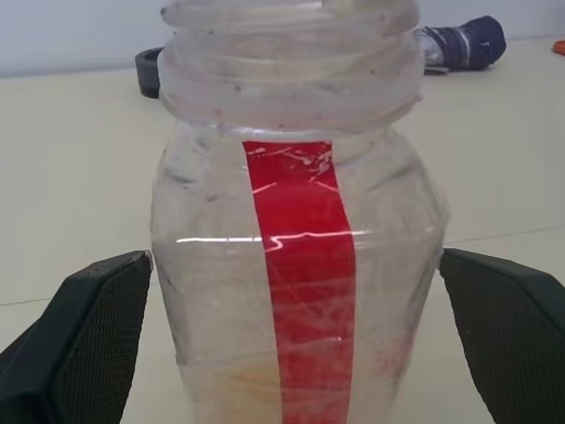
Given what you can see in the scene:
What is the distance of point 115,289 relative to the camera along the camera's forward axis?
0.077 m

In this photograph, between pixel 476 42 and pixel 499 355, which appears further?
pixel 476 42

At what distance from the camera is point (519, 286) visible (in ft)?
0.249

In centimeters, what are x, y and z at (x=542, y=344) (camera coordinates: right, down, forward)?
(4.1, 2.1, 6.9)

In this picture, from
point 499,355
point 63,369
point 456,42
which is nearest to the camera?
point 63,369

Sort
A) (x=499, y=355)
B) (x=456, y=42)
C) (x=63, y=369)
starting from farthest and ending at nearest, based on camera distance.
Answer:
(x=456, y=42) → (x=499, y=355) → (x=63, y=369)

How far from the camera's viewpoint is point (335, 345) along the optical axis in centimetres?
8.3

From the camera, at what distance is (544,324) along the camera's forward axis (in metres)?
0.069

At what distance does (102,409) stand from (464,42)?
1.714ft

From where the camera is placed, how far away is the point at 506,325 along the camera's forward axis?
3.09 inches

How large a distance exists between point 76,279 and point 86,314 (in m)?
0.011

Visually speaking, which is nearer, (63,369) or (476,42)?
(63,369)

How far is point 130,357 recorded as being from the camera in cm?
8.2

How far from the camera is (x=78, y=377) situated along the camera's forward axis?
6.1 centimetres

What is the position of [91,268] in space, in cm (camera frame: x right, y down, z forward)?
(-3.5, 1.1, 7.9)

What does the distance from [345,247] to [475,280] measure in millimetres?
29

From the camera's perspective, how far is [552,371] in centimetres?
6.7

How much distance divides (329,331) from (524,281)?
0.114 feet

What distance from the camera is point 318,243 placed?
7.7 cm

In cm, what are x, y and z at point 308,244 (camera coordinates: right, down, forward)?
(0.4, 0.6, 7.7)

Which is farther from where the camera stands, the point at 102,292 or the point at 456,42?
the point at 456,42

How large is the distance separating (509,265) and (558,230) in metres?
0.223

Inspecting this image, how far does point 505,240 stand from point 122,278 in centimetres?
23.6
